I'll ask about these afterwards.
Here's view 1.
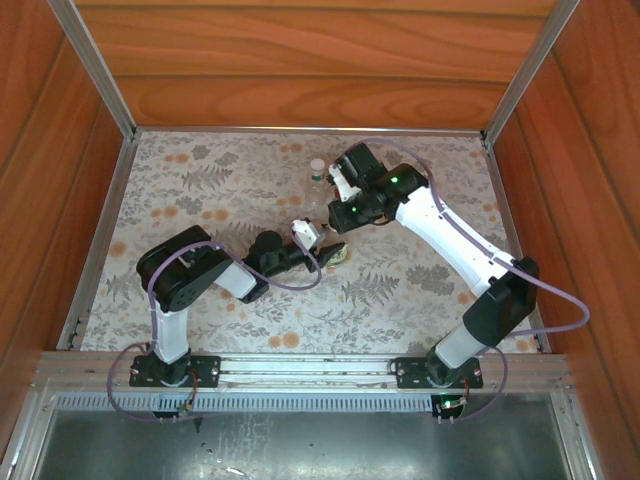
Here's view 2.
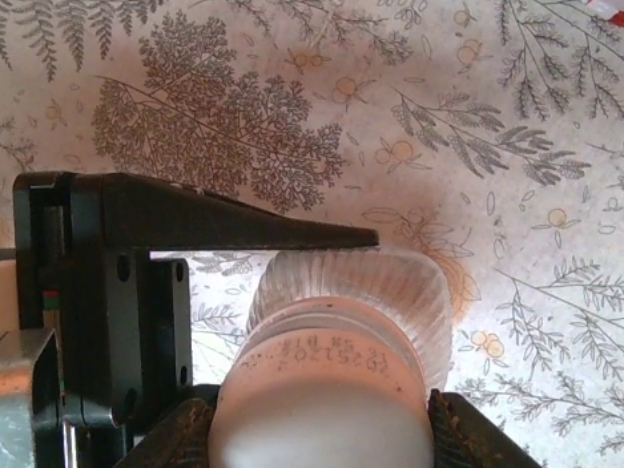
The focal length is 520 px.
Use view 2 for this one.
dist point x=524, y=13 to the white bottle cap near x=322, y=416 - 26 centimetres
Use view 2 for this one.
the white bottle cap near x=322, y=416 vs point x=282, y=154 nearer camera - the white bottle cap near x=322, y=416
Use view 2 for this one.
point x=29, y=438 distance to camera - 8 centimetres
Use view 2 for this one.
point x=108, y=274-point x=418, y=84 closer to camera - point x=108, y=274
